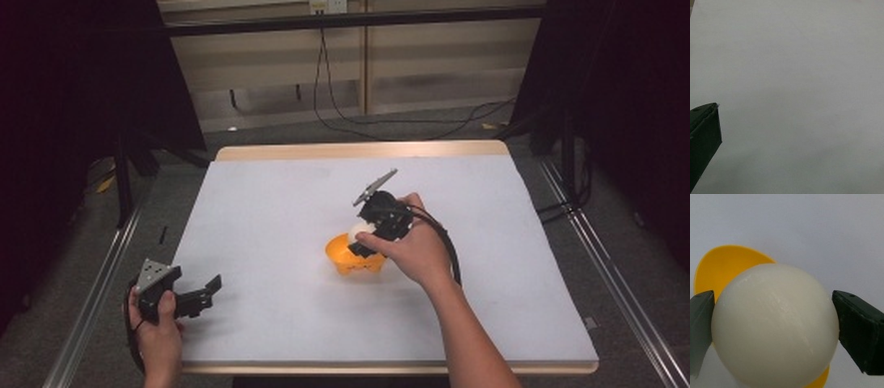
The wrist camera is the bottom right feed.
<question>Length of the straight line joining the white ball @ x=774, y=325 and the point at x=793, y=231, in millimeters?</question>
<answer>They're about 163 millimeters apart.</answer>
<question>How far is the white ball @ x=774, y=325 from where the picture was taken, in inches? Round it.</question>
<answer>Somewhere near 3 inches.</answer>
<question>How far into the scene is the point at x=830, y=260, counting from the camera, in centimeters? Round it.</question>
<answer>I'd say 21 centimeters.</answer>
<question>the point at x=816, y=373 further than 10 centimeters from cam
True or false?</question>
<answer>False</answer>
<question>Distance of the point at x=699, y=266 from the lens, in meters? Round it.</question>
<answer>I'd say 0.13 meters.</answer>
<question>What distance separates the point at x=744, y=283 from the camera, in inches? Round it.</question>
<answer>I'd say 3 inches.</answer>
